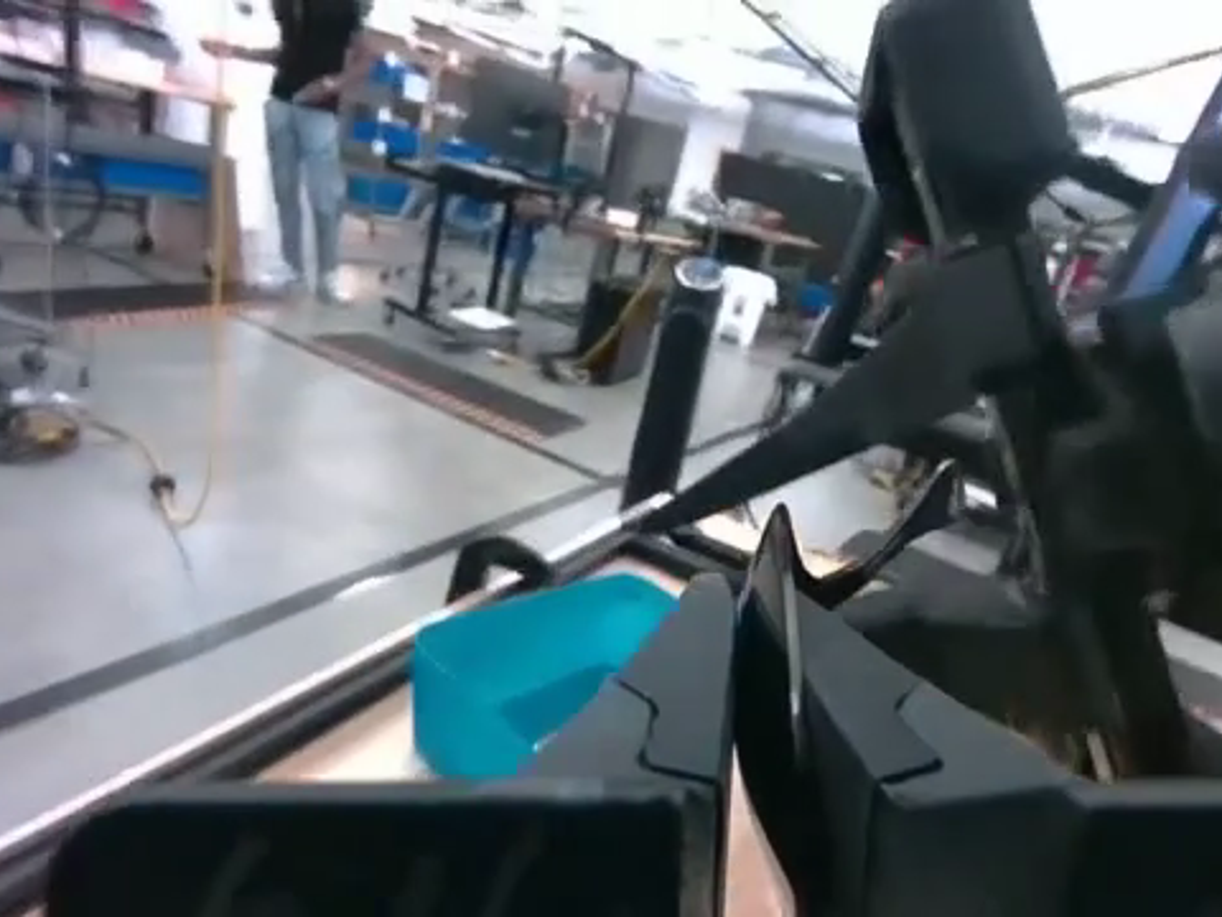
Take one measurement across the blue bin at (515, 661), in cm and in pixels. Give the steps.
True size ~ 15.0 cm
Edges: (419, 752), (592, 579)
Apparent size = sqrt((592 - 419)**2 + (752 - 579)**2) = 245 px
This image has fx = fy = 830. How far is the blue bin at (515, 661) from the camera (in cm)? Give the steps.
Distance = focal length * true size / apparent size = 830 * 15.0 / 245 = 50.8 cm
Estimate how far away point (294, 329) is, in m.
3.958
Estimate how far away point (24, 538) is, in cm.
194.0
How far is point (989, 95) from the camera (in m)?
0.148
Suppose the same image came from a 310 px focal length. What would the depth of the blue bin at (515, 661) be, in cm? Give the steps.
Distance = focal length * true size / apparent size = 310 * 15.0 / 245 = 19.0 cm
